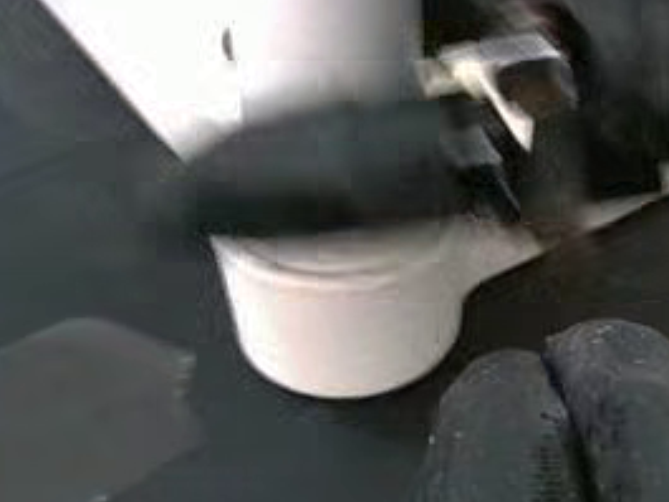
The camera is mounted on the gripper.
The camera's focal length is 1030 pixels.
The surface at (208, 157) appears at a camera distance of 17.9 cm.
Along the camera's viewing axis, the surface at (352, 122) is 16.4 cm out.
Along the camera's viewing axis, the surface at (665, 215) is 24.4 cm out.
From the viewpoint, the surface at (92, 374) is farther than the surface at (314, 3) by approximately 5.6 cm.
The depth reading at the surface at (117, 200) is 26.6 cm.
